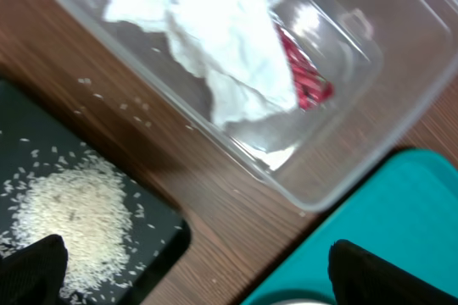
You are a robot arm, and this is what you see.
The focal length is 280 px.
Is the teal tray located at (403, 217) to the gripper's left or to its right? right
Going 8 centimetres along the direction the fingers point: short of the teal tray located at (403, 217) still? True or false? True
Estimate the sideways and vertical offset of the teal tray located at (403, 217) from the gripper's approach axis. 24.0 centimetres to the right; 13.7 centimetres down
